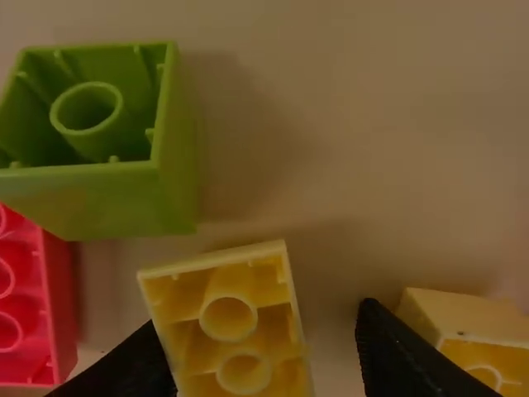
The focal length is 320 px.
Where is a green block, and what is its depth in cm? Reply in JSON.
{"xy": [97, 148], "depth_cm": 6.2}
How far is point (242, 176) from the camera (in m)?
0.09
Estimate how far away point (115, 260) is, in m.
0.09
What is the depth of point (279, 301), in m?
0.07
